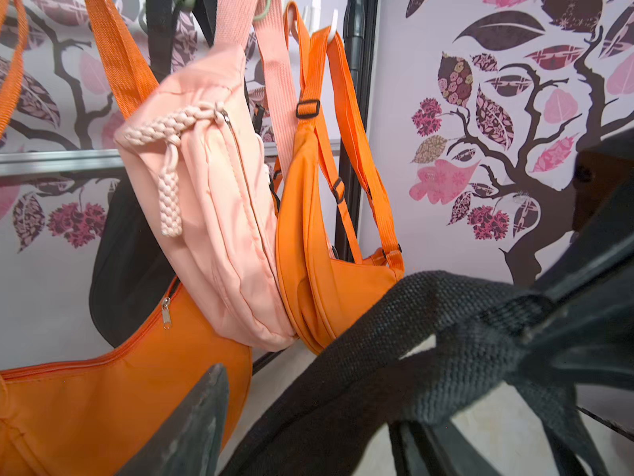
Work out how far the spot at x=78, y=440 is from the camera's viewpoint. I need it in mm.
210
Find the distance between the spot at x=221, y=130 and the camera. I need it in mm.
216
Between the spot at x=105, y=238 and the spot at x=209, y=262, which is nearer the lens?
spot at x=209, y=262
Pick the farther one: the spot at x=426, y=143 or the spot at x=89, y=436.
spot at x=426, y=143
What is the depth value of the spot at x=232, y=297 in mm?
228
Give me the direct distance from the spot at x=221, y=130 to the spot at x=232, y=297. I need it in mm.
133
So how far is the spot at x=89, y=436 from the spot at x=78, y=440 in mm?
9
